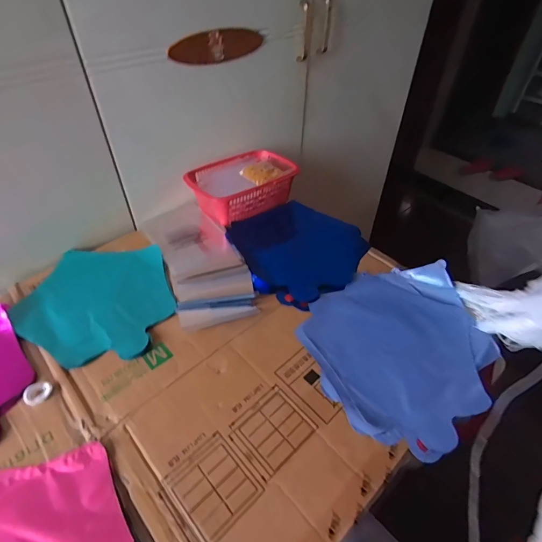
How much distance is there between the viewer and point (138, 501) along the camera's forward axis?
13.91 inches

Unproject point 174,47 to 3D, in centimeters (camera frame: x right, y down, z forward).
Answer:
(-15.9, -37.0, 57.7)

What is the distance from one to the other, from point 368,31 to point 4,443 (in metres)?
1.226

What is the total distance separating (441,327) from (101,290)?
53.4 centimetres

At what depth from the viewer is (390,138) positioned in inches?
47.72

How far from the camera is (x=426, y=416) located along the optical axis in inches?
16.74

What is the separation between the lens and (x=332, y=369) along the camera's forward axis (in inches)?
18.16

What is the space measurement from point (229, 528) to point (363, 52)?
1.187 meters

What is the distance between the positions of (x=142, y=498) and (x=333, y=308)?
337 millimetres

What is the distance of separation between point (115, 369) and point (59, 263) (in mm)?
256

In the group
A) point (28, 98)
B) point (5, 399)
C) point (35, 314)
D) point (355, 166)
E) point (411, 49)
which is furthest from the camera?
point (355, 166)

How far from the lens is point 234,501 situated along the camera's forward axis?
0.357 m

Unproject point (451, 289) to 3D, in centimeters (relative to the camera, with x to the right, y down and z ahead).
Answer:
(28.8, 3.0, 56.0)

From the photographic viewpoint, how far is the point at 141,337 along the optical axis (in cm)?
49.0

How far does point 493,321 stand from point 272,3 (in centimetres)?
70.8

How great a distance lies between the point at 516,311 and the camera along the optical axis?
0.488m

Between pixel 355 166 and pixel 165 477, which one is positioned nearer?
pixel 165 477

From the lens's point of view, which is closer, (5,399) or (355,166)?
(5,399)

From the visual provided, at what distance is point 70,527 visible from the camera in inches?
13.10

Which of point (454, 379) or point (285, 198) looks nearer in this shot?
point (454, 379)

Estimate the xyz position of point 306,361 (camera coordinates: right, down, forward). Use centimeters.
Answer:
(4.8, 12.1, 47.2)

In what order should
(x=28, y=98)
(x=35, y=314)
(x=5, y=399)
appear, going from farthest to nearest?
(x=28, y=98) → (x=35, y=314) → (x=5, y=399)

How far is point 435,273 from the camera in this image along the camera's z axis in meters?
0.569
